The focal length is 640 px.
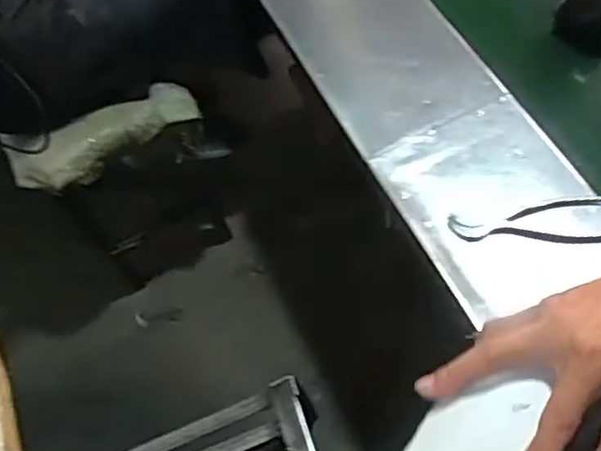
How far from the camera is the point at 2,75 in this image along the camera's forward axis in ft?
3.724

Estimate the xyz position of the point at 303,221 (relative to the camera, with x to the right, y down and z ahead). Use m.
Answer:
(0.012, -0.010, 1.420)

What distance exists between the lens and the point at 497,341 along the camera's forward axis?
1.347 ft

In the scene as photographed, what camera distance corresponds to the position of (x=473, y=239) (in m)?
0.747

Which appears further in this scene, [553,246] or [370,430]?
[370,430]

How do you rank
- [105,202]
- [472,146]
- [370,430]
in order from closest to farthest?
[472,146], [370,430], [105,202]

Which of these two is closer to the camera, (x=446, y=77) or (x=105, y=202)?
(x=446, y=77)

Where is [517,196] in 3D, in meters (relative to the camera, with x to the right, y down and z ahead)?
(0.271, -0.036, 0.763)

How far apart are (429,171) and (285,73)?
0.641 m

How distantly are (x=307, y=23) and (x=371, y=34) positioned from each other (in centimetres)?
9.7

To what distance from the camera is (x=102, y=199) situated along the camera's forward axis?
4.869 ft

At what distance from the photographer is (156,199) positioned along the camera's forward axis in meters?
1.524

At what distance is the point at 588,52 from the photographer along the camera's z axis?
90.4 cm

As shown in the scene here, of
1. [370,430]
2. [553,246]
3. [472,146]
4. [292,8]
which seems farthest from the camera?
[370,430]

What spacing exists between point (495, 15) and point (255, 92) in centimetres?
58.8

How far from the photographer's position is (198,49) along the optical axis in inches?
49.31

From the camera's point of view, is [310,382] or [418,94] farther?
[310,382]

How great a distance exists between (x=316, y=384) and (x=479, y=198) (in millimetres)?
746

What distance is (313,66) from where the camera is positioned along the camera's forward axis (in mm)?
903

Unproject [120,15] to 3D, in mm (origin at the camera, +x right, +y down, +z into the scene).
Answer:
(-300, -360, 1141)

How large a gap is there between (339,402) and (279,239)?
14.55 inches

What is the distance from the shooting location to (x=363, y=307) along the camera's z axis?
1.423 metres

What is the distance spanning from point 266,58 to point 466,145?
0.627 metres
